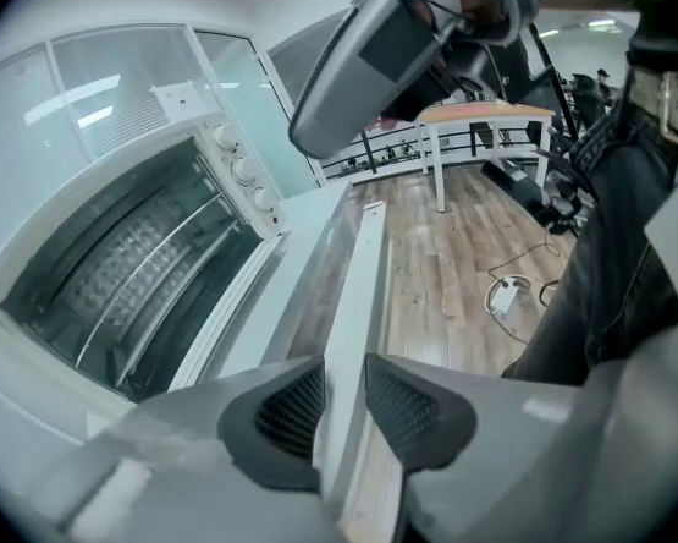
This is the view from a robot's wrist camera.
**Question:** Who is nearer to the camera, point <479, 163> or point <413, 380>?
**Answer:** point <413, 380>

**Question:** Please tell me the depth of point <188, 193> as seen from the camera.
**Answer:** 27.5 cm

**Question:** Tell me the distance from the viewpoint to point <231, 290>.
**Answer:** 25.9 cm

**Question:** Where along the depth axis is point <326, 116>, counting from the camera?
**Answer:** 6.0 cm

